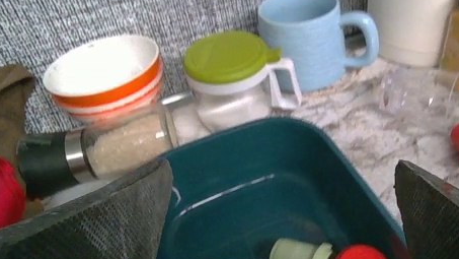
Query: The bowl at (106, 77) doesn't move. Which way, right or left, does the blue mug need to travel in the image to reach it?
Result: Left
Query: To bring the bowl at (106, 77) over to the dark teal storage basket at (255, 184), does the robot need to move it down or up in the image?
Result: Down
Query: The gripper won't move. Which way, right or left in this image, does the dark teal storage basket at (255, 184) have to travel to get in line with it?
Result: Right
